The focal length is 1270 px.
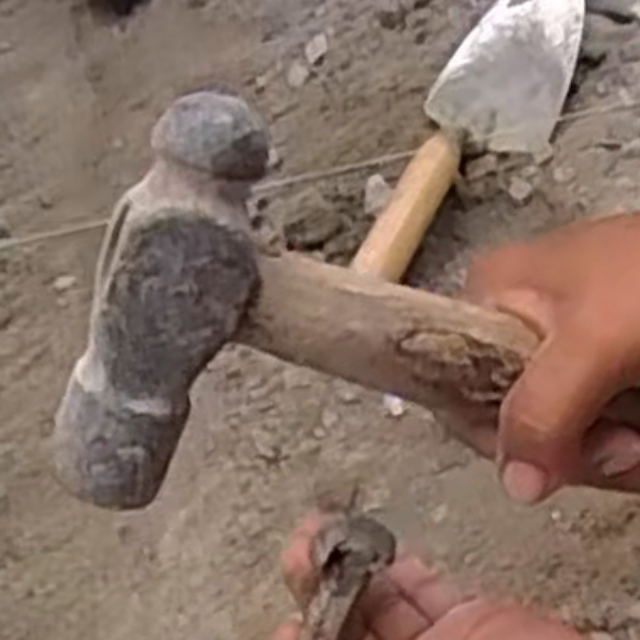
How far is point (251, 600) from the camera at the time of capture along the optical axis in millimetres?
641

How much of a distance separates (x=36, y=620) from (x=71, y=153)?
0.397 metres

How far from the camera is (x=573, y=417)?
36.2 cm

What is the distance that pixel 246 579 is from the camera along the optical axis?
653mm

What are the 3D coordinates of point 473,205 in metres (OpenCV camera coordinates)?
(0.102, -0.075, 0.834)

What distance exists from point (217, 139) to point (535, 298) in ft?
0.380

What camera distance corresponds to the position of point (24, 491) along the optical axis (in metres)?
0.708

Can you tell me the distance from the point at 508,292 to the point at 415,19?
0.630 m

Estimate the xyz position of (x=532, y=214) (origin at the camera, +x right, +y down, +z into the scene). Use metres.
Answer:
(0.141, -0.070, 0.835)

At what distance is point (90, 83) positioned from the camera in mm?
992

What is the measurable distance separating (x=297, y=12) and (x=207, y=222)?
72.0 cm

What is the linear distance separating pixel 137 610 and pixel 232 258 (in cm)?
37.2

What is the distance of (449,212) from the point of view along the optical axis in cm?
82.9

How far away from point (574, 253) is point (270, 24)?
0.679m

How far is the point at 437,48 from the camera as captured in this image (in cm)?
95.8

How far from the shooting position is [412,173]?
0.804 metres

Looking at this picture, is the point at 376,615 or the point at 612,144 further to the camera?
the point at 612,144

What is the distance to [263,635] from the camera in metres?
0.628

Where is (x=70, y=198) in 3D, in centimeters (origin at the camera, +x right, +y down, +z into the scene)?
(-17.2, -8.4, 89.6)
